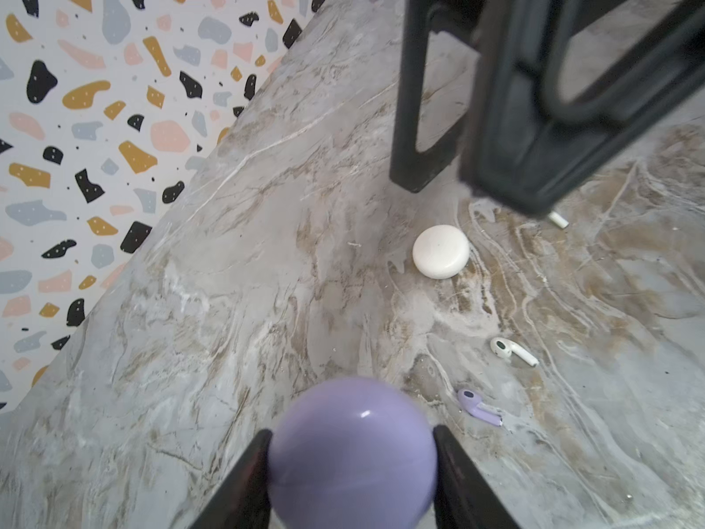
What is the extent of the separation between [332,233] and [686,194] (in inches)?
11.93

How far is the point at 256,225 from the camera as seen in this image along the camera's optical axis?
41.6cm

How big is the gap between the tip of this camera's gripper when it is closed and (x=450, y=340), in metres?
0.175

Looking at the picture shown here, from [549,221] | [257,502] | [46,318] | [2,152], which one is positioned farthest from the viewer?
[46,318]

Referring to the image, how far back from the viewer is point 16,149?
0.402 m

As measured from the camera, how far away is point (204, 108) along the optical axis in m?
0.565

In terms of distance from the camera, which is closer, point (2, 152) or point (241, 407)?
point (241, 407)

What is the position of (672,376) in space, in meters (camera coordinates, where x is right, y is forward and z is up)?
(0.202, 0.185, -0.066)

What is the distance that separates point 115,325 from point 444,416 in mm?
482

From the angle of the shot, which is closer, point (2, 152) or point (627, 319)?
point (627, 319)

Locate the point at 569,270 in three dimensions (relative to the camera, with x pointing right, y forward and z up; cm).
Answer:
(17.1, 23.5, -0.5)

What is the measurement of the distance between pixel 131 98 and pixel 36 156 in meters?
0.152

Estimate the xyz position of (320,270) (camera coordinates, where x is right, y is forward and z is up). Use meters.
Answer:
(-0.037, 0.335, -0.007)

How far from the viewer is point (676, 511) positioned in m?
0.158

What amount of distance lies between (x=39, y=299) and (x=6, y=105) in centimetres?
25.5

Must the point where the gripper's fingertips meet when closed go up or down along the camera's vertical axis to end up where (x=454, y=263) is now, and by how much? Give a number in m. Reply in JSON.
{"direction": "up", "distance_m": 0.055}

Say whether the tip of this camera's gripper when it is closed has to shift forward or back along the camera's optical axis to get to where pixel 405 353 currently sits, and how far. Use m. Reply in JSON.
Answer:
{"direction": "forward", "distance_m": 0.163}

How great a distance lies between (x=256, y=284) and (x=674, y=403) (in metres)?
0.370

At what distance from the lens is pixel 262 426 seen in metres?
0.275

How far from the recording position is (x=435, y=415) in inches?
8.84

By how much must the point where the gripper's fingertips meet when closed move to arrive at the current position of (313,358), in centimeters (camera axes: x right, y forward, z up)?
(-3.6, 19.5, -3.1)

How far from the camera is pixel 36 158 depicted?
418 millimetres

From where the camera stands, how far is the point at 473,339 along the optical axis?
23.8 cm

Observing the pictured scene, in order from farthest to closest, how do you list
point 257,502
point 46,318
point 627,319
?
point 46,318, point 627,319, point 257,502

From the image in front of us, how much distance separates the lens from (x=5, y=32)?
1.223 feet

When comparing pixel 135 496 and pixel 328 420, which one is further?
pixel 135 496

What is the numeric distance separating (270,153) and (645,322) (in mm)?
481
